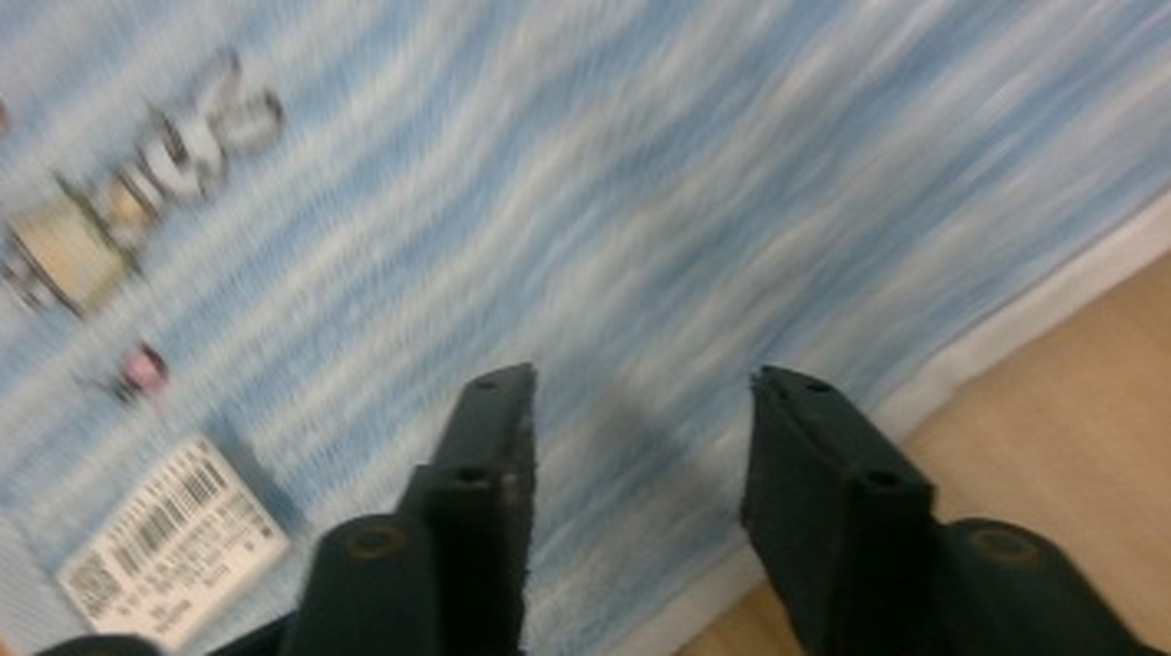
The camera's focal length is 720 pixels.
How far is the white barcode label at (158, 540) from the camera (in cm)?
13.3
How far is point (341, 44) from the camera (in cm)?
13.6
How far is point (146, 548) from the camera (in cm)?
13.0
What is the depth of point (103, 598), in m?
0.130
